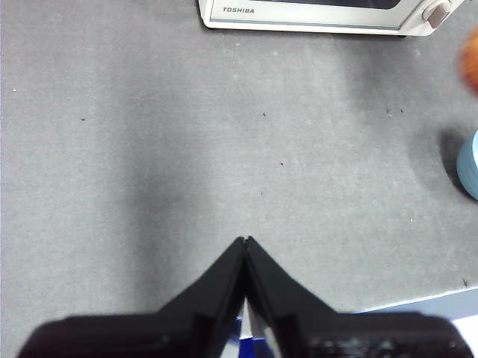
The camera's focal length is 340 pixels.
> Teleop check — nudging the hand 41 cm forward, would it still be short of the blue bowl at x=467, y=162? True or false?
false
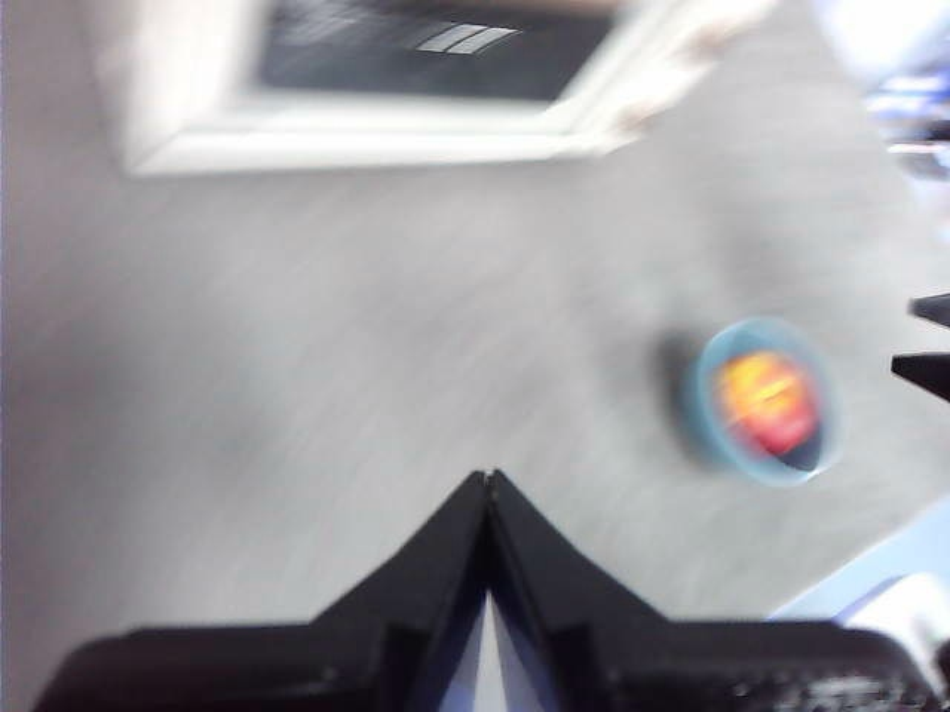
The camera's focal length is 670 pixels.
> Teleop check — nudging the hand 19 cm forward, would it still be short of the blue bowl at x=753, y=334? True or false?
true
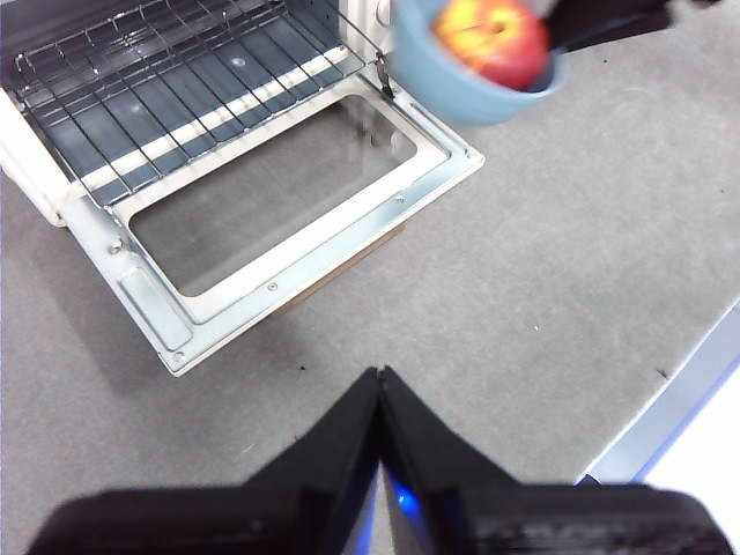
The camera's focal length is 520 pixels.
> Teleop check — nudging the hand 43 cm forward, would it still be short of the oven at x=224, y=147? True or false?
false
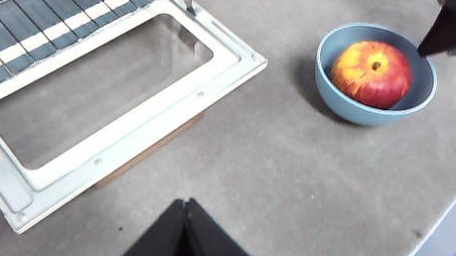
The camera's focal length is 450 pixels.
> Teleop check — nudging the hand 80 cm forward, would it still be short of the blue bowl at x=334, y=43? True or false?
false
